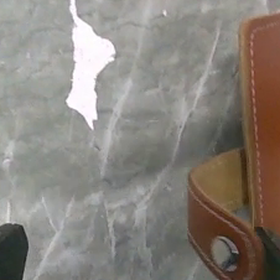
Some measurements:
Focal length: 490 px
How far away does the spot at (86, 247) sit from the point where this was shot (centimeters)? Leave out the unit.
20.1
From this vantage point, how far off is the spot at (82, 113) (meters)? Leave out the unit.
0.187
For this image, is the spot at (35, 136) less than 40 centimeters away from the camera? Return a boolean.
true
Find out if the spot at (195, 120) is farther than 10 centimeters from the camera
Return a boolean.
true
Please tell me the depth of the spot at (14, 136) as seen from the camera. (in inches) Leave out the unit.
7.2
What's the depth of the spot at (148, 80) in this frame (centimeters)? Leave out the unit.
19.1
